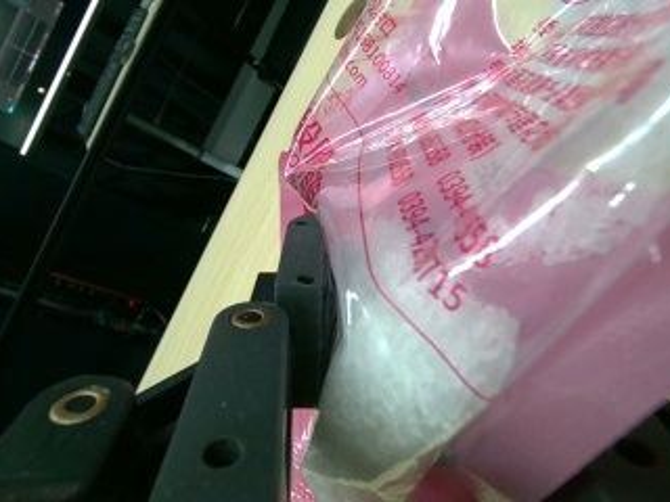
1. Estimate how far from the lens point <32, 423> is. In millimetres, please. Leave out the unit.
58
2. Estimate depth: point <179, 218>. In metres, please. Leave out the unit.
1.971
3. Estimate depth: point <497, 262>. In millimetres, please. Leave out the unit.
61
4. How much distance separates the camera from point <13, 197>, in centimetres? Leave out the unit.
151.5
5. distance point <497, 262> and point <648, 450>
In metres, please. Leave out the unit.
0.028
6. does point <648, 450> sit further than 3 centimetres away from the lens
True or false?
True
